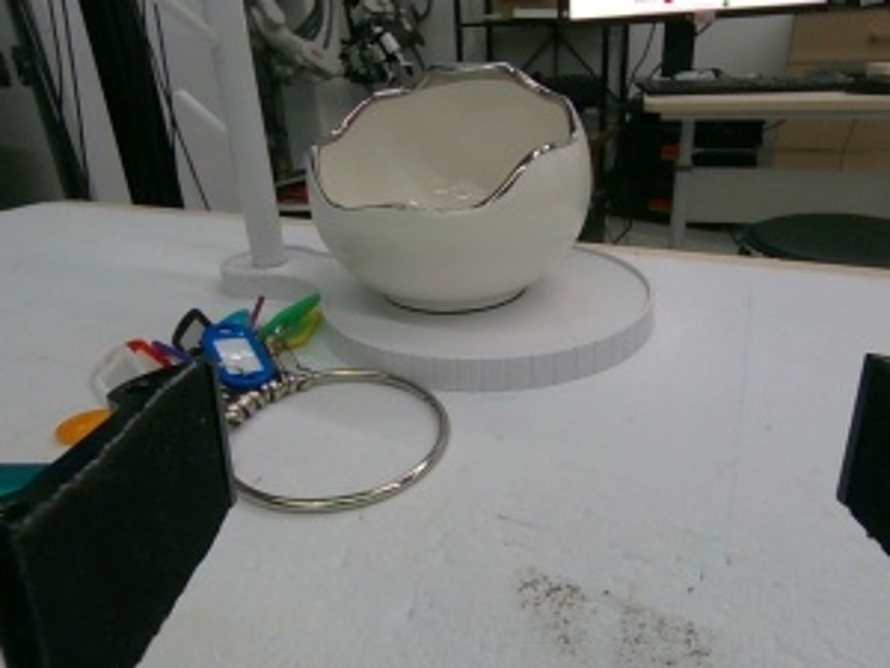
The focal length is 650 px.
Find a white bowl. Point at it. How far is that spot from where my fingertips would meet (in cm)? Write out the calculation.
Where the fingertips would meet: pixel (516, 393), depth ~ 11.2 cm
White bowl: pixel (449, 170), depth ~ 35.5 cm
Forward = object depth - fingertip depth = 35.5 - 11.2 = 24.3 cm
Right of the fingertips ~ -1.7 cm
Down from the fingertips ~ -10.8 cm
Distance = sqrt(forward**2 + right**2 + down**2) = sqrt(24.3**2 + (-1.7)**2 + (-10.8)**2) = 26.6 cm
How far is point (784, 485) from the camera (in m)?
0.203
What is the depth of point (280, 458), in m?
0.231
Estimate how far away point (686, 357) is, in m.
0.285
